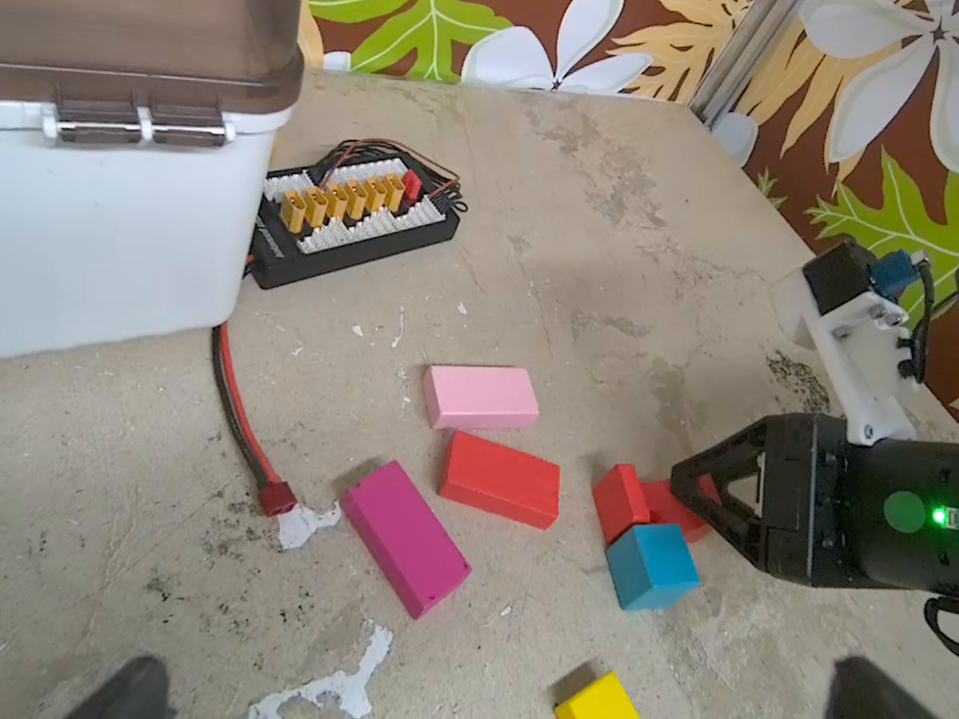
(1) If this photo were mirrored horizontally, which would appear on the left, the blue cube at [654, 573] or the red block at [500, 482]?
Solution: The blue cube
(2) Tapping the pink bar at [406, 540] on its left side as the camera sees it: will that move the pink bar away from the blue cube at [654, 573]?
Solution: No
